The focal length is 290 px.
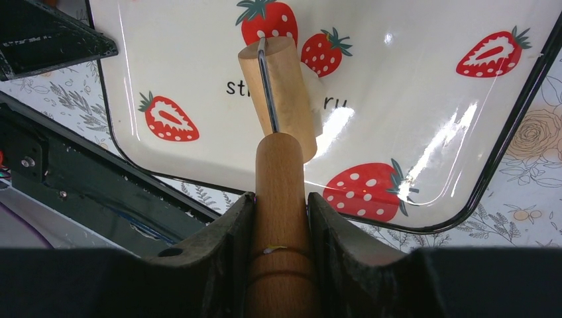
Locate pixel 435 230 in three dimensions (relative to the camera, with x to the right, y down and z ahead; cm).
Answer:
(14.3, 6.5, 26.8)

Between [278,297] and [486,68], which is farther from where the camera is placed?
[486,68]

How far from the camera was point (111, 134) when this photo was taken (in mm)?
306

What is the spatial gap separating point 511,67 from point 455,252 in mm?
234

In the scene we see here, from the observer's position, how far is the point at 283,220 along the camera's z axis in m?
0.123

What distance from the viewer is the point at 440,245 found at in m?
0.286

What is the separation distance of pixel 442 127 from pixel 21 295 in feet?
0.849

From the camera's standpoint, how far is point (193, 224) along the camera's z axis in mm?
349

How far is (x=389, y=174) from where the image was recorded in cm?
26.1

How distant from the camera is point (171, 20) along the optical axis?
9.57 inches

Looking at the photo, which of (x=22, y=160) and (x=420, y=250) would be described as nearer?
(x=420, y=250)

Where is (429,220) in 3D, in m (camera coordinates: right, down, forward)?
(0.138, 0.055, 0.270)

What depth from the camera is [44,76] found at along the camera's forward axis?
30.3 centimetres

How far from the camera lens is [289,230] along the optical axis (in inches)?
4.74

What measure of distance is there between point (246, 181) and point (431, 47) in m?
0.201

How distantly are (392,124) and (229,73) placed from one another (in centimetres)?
14.7

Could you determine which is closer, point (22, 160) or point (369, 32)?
point (369, 32)
